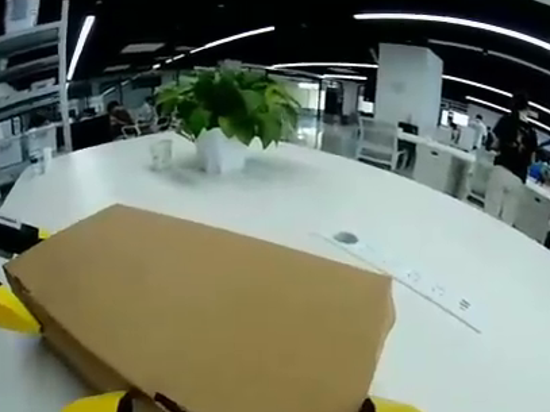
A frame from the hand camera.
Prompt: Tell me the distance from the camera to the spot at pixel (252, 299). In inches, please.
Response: 5.9 in

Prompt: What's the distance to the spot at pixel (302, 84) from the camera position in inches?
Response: 236.6 in

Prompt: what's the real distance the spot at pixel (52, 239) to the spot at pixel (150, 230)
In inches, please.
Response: 3.9 in

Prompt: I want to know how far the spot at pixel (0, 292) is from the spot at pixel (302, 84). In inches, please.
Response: 258.8 in

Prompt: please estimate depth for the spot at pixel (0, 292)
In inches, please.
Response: 4.8 in

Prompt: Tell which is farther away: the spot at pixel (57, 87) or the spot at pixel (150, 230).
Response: the spot at pixel (57, 87)

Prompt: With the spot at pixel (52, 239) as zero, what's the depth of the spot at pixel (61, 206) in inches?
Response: 13.4 in

